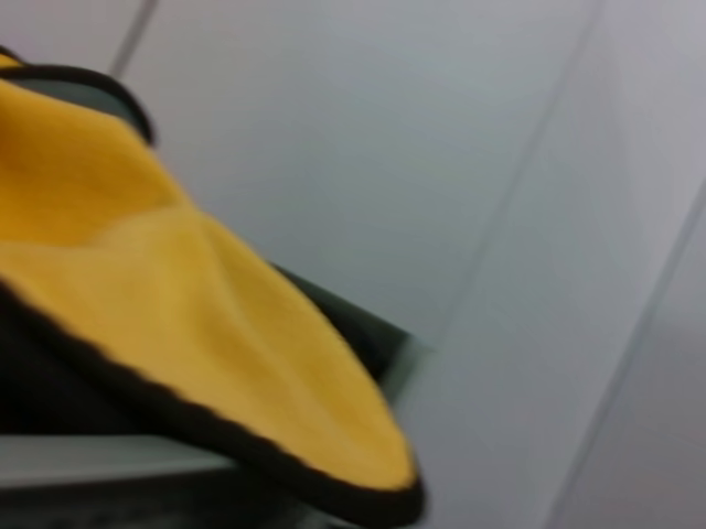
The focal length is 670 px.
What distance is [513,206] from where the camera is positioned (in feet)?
2.194

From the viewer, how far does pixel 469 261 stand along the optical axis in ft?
2.145

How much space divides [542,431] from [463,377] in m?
0.176

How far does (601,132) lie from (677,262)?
0.255 meters

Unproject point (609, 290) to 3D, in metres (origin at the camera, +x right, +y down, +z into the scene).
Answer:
(0.313, 0.027, 0.804)

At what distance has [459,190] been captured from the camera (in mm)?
624

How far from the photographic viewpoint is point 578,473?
876 millimetres

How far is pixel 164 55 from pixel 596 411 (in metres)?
0.661

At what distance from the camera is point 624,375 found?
0.876m

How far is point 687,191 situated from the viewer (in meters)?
0.845

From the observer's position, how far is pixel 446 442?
0.718 metres

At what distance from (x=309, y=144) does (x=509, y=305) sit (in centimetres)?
28.2

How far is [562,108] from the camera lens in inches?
26.43

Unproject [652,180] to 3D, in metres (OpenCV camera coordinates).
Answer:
(0.359, -0.103, 0.795)

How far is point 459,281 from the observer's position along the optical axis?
65.5 centimetres

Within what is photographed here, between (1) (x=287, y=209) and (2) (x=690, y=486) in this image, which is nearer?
(1) (x=287, y=209)

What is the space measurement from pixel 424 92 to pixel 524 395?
1.222ft

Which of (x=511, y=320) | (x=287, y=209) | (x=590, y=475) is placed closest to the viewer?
(x=287, y=209)

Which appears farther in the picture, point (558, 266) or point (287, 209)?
point (558, 266)

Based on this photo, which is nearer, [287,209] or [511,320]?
[287,209]

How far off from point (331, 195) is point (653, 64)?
417 mm

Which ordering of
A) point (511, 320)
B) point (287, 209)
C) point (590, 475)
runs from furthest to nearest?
point (590, 475), point (511, 320), point (287, 209)

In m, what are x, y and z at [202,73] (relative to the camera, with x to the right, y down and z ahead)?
(-0.133, -0.182, 0.630)
